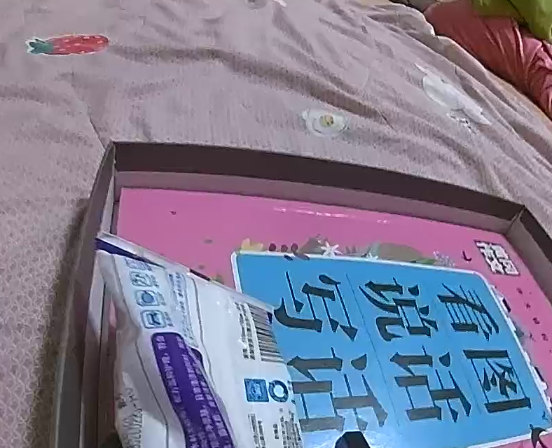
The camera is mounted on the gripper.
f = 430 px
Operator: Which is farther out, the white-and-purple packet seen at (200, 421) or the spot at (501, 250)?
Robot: The spot at (501, 250).
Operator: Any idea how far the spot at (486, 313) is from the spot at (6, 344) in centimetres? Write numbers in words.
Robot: Twenty-five centimetres.
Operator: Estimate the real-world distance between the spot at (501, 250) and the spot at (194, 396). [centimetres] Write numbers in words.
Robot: Twenty-seven centimetres.
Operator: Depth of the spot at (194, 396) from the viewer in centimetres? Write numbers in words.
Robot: Ten centimetres.
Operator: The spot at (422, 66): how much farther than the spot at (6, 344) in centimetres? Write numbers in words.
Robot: Forty-two centimetres.
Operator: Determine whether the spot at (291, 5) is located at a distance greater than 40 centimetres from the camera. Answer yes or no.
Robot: Yes.
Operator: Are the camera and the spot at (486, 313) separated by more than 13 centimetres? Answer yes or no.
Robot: Yes.
